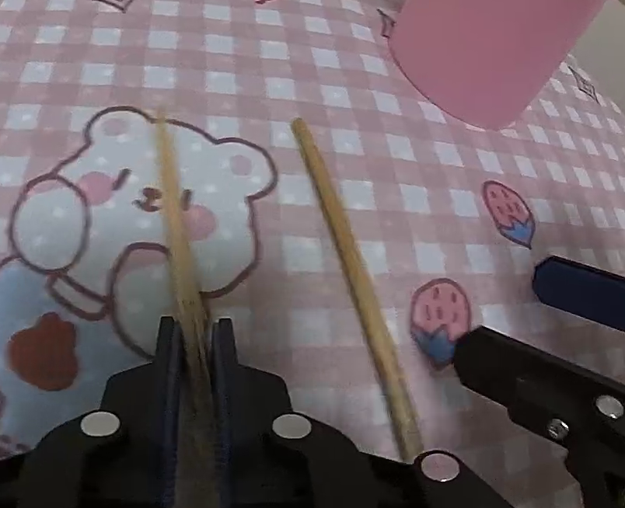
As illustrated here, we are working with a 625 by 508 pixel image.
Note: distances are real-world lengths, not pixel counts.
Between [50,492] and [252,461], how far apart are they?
34 mm

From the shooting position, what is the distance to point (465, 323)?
0.523 feet

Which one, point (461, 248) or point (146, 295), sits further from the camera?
point (461, 248)

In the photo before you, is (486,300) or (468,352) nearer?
(468,352)

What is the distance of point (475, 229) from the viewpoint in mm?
181

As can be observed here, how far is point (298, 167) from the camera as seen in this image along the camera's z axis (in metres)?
0.166

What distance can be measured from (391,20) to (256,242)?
162 millimetres

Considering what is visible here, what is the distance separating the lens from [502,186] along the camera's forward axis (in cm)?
19.9

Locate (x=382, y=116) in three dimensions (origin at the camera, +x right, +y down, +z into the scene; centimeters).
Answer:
(3.0, -5.6, 19.3)

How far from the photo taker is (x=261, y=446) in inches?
3.14

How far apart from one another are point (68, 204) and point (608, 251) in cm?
23.8

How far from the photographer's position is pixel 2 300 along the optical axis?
0.366ft

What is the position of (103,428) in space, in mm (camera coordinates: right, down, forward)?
(-35, 31, 74)

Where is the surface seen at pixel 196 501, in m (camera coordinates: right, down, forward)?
(-0.026, 0.063, 0.108)

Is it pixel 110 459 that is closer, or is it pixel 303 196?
pixel 110 459

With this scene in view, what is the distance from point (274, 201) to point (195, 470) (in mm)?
87

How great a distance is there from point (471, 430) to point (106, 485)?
115mm

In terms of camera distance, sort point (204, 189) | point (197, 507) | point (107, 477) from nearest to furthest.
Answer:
1. point (107, 477)
2. point (197, 507)
3. point (204, 189)

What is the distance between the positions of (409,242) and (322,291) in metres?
0.040

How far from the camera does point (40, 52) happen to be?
154 mm

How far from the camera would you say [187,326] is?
12.8 cm

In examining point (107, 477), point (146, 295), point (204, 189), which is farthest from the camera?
point (204, 189)

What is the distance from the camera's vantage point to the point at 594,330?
0.596 ft
